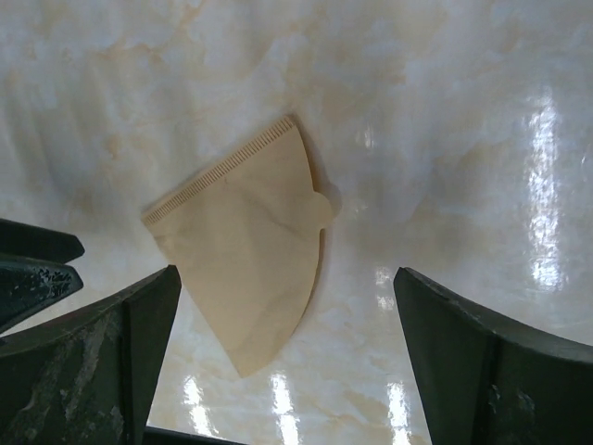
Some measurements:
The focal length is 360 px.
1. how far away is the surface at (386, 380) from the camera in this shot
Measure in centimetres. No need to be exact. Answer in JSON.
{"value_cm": 19}
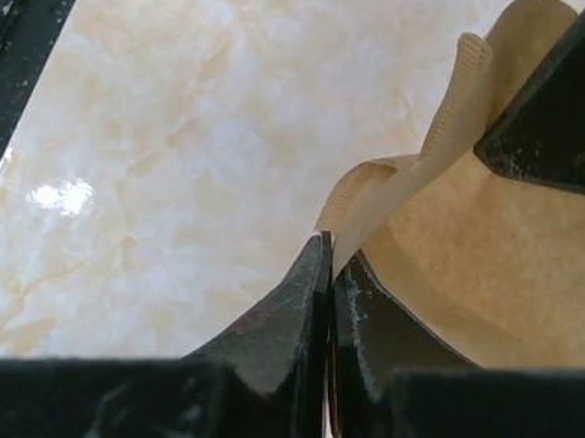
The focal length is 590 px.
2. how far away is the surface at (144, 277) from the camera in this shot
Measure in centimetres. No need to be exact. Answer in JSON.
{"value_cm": 31}
